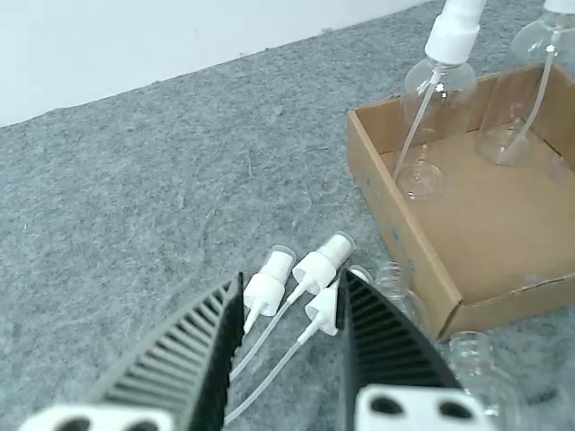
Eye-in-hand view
Measured in 3D, the distance from point (402, 13) to the counter @ (135, 179) is 13.3 inches.
Measured from the camera, the counter @ (135, 179) is 12.9 inches away.
The 3D distance between point (544, 136) and point (92, 327) comes to 13.3 inches.
The camera is separated from point (402, 13) by 17.6 inches.
